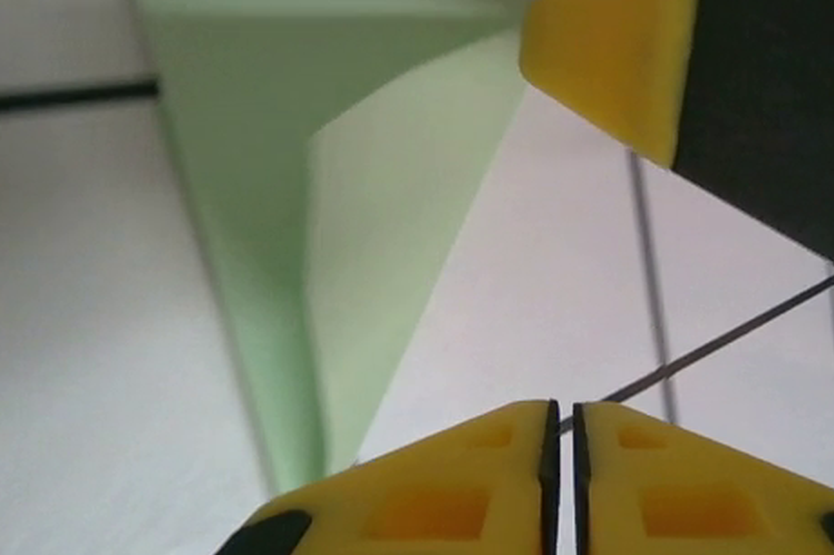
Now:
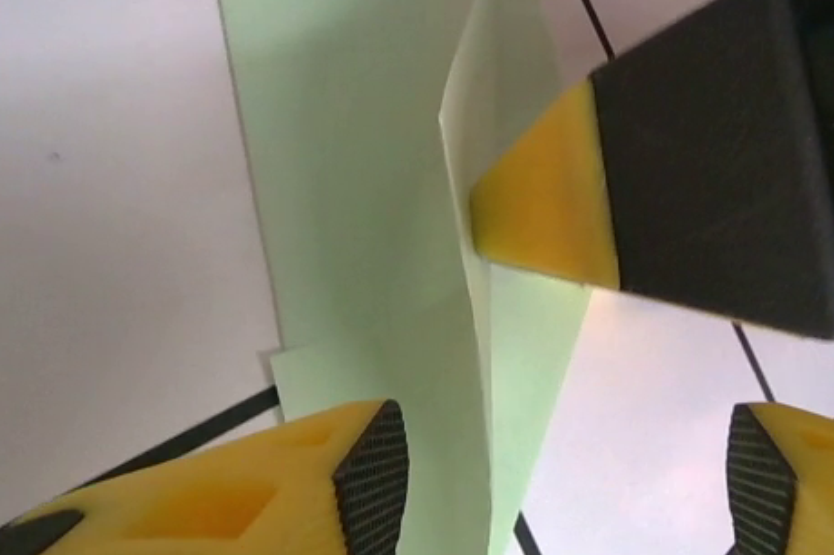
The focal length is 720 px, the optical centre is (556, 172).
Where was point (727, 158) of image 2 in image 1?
moved
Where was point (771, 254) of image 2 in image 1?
moved
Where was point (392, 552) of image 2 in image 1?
on the gripper
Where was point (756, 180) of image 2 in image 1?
moved
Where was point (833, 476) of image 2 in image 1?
on the gripper
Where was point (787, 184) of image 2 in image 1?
moved
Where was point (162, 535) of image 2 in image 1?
on the gripper
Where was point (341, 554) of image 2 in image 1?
on the gripper
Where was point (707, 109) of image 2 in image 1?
moved
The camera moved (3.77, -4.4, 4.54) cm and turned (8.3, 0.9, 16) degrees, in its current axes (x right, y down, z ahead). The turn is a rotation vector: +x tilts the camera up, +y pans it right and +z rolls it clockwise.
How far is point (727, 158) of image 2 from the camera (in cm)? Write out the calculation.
In image 1: it moved, so can't triangulate
Depth ≈ 11.0 cm
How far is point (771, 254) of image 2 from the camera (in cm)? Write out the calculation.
In image 1: it moved, so can't triangulate
Depth ≈ 10.6 cm
